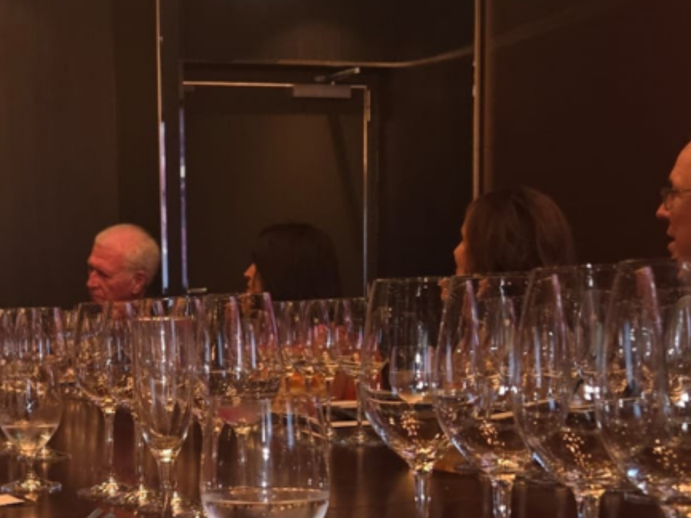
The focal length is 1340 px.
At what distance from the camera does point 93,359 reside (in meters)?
1.70

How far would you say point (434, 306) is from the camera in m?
1.07

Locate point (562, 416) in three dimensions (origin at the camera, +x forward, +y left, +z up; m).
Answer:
(0.92, -0.15, -0.11)

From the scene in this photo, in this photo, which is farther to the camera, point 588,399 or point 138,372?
point 138,372

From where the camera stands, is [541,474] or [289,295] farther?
[289,295]

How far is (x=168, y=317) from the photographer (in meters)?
1.31

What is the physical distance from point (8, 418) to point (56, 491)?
0.11 meters

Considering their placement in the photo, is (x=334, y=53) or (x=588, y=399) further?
(x=334, y=53)

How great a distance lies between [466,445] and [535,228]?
7.06 feet

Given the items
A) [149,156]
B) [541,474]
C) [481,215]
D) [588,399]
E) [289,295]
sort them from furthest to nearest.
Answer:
1. [149,156]
2. [289,295]
3. [481,215]
4. [541,474]
5. [588,399]

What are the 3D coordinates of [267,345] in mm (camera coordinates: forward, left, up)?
(1375, 80, -88)

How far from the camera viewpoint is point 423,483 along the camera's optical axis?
3.57 ft

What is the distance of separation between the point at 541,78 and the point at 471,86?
1.78 feet

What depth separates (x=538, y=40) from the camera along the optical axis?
5436mm

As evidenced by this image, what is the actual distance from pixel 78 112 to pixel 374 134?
4.84 ft

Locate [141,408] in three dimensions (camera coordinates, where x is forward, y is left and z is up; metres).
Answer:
(1.30, 0.20, -0.15)

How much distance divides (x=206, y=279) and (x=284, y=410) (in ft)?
18.1

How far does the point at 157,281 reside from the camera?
5.59 m

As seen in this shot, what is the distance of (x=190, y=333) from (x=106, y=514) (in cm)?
20

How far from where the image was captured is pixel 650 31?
4.69 metres

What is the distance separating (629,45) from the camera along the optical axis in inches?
190

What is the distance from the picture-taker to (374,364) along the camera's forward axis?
3.61 feet

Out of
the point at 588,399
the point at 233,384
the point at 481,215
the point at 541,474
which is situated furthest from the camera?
the point at 481,215
